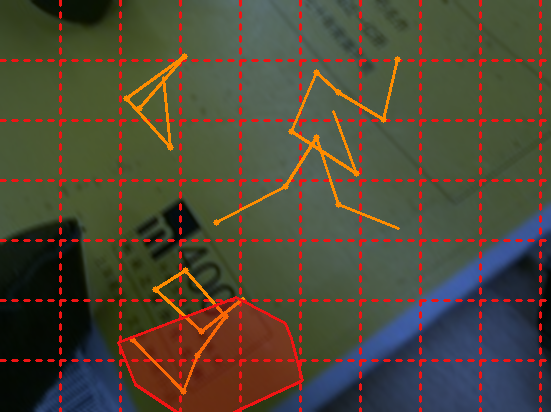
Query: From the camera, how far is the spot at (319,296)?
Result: approx. 92 mm
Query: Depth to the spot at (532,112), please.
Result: approx. 108 mm
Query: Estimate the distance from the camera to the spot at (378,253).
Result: approx. 100 mm
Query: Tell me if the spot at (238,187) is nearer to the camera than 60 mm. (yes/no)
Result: no
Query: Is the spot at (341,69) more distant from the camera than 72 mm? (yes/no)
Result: yes
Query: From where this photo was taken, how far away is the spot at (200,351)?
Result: approx. 98 mm
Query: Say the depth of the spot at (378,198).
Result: approx. 103 mm
